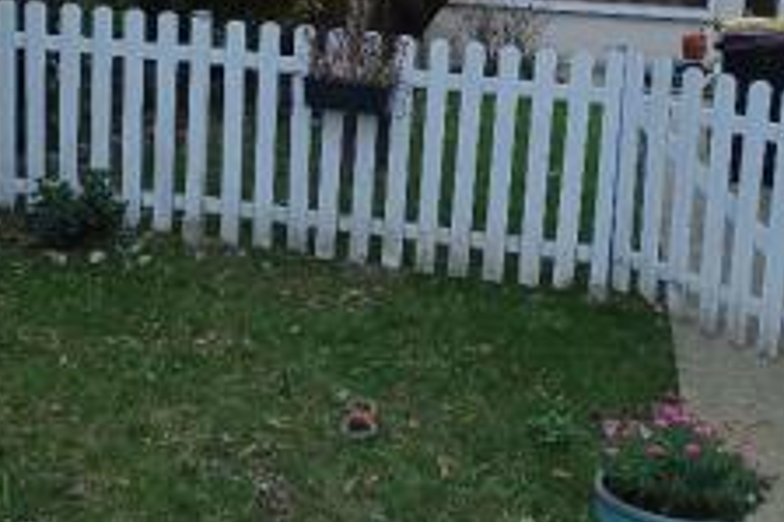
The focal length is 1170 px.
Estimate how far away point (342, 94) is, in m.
5.094
